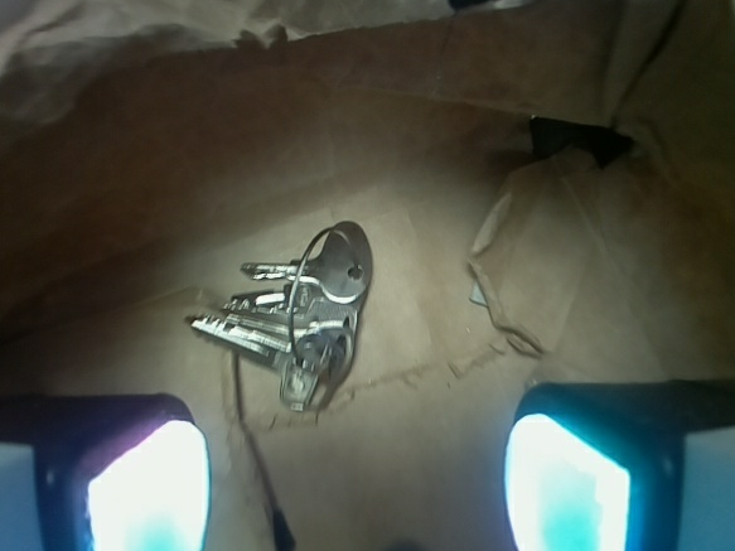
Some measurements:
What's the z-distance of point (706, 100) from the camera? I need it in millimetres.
90 mm

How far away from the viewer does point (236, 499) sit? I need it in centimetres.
13.8 cm

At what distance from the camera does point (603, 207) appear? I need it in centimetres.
16.4 cm

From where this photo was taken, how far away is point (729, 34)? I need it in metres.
0.069 m

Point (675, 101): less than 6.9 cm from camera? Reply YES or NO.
NO

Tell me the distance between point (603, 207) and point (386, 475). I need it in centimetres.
13.1 cm

